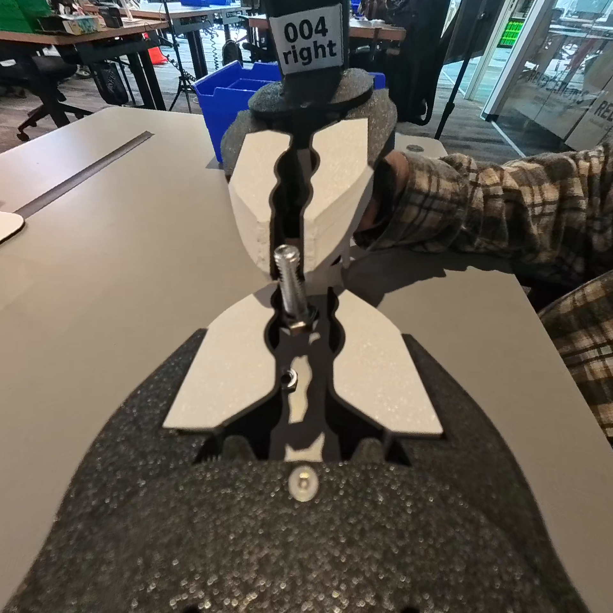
Q: Is the bolt near column 291, row 288 out past 5 inches from the camera? Write 1 for yes and 0 for no.
A: 0
Q: Between the single nut near column 291, row 378 and the bolt near column 291, row 288, what's the distance? Answer in inches. No need to be exact.
A: 4 inches
Q: The desk near column 99, row 265 — depth? Answer in inches. No need to be exact.
A: 10 inches
Q: I'd like to know the distance between pixel column 314, row 454 and pixel column 231, row 120. Answer in inches. No need to be exact.
A: 17 inches
